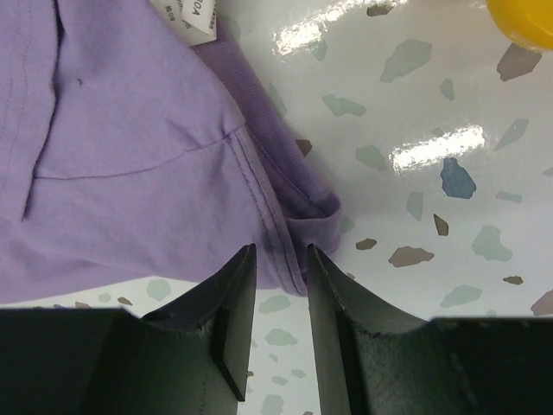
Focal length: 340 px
Query: Based on this photo, what's the distance between the spot at pixel x=309, y=394 and the spot at pixel x=479, y=238? (Unit: cm) Return JSON.
Result: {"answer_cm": 15.1}
Query: For this image, is the camera closer to the spot at pixel x=479, y=238 or not, when compared with the spot at pixel x=370, y=14? Return JSON.
Result: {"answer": false}
Query: What's the camera depth reading for the spot at pixel x=301, y=53? (Unit: cm) Return JSON.
Result: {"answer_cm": 13.9}
